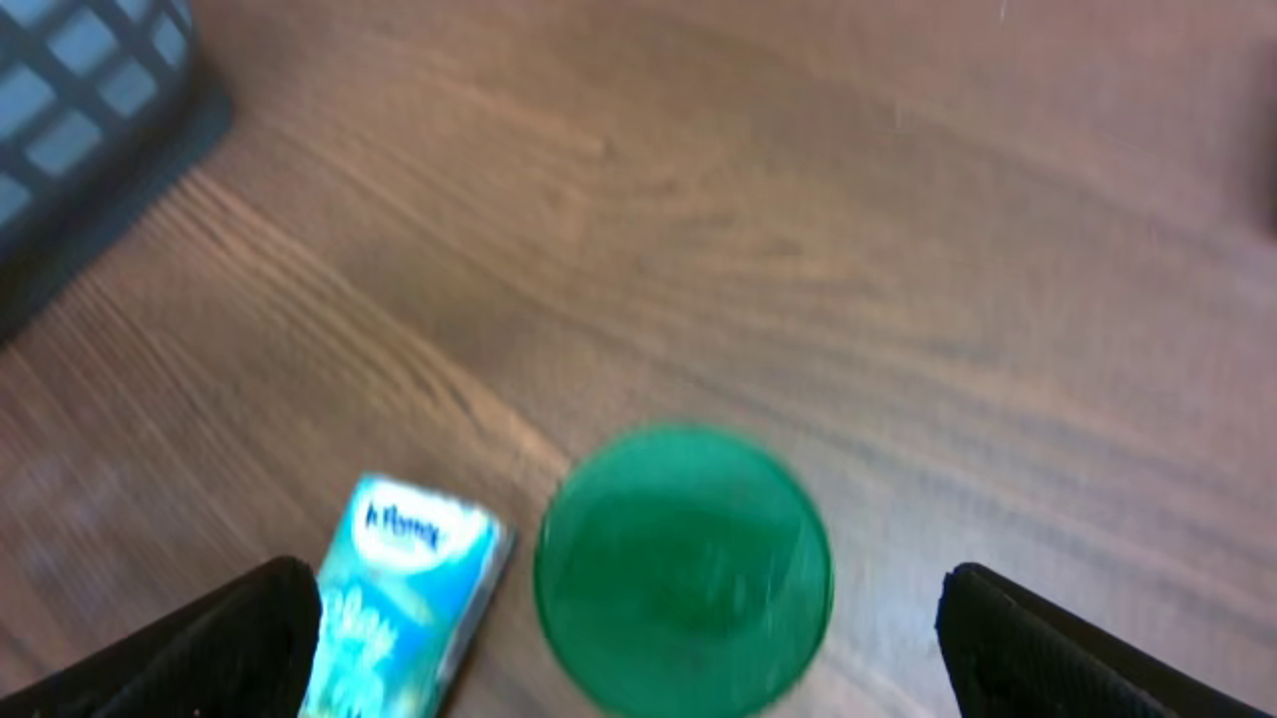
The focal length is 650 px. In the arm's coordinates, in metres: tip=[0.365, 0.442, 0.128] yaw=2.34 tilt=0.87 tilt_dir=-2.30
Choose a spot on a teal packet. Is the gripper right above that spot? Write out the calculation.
Teal packet: at (420, 551)
Where the gripper would land: (651, 612)
Offset right in the picture ≈ -0.075 m
Offset up in the picture ≈ 0.020 m
Picture right, in the arm's axes = (cos(yaw), sin(yaw)) = (cos(2.34), sin(2.34)) = (-0.696, 0.718)
Picture up, in the arm's axes = (-sin(yaw), cos(yaw)) = (-0.718, -0.696)
Move = offset right * picture right + offset up * picture up = -0.075 * (-0.696, 0.718) + 0.020 * (-0.718, -0.696) = (0.038, -0.068) m
New position = tip + move = (0.365, 0.442) + (0.038, -0.068) = (0.403, 0.374) m
Length of the move = sqrt(0.038^2 + (-0.068)^2) = 0.078 m
Lined up (within 0.02 m)? 0.078 >= 0.02, so no
